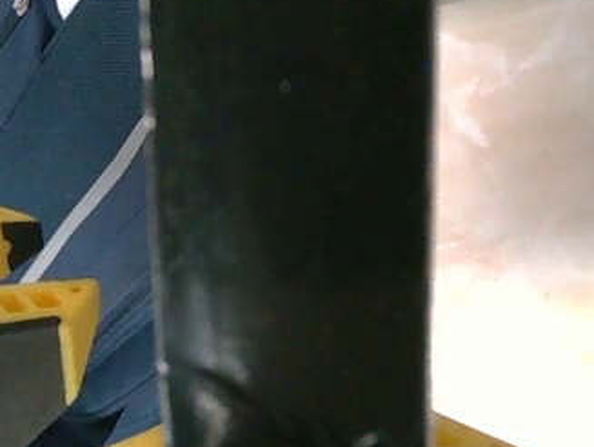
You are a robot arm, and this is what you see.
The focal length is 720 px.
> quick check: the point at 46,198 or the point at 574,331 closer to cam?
The point at 574,331, by the look of it.
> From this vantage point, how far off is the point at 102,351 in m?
I'd estimate 0.346 meters.
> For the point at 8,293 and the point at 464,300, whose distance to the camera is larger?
The point at 464,300 is further away.
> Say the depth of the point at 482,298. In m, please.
Somewhere near 0.255 meters.
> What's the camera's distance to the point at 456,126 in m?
0.259 meters from the camera.
